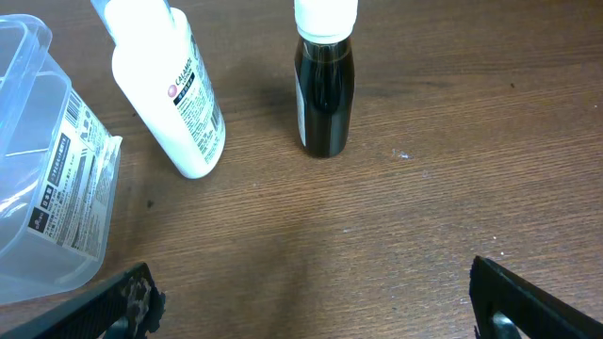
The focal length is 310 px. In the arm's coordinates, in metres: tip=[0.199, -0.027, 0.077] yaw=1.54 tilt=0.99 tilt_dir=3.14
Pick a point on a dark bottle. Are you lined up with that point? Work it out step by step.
Dark bottle: pixel (324, 89)
Going straight down, the gripper lands at: (305, 316)
Error right in the picture ≈ 0.013 m
Error up in the picture ≈ 0.107 m
Picture right, in the arm's axes = (cos(yaw), sin(yaw)) = (cos(1.54), sin(1.54)) = (0.031, 1.000)
Picture up, in the arm's axes = (-sin(yaw), cos(yaw)) = (-1.000, 0.031)
Move = error right × picture right + error up × picture up = 0.013 × (0.031, 1.000) + 0.107 × (-1.000, 0.031) = (-0.107, 0.016) m
Target = tip + move = (0.199, -0.027) + (-0.107, 0.016) = (0.092, -0.011) m
Length of the move = √((-0.107)² + 0.016²) = 0.108 m
Lined up (within 0.02 m)? 0.108 ≥ 0.02, so no
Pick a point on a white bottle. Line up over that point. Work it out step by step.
White bottle: pixel (174, 94)
Going straight down, the gripper lands at: (305, 316)
Error right in the picture ≈ -0.065 m
Error up in the picture ≈ 0.094 m
Picture right, in the arm's axes = (cos(yaw), sin(yaw)) = (cos(1.54), sin(1.54)) = (0.031, 1.000)
Picture up, in the arm's axes = (-sin(yaw), cos(yaw)) = (-1.000, 0.031)
Move = error right × picture right + error up × picture up = -0.065 × (0.031, 1.000) + 0.094 × (-1.000, 0.031) = (-0.096, -0.062) m
Target = tip + move = (0.199, -0.027) + (-0.096, -0.062) = (0.103, -0.089) m
Length of the move = √((-0.096)² + (-0.062)²) = 0.114 m
Lined up already (within 0.02 m)? 0.114 ≥ 0.02, so no
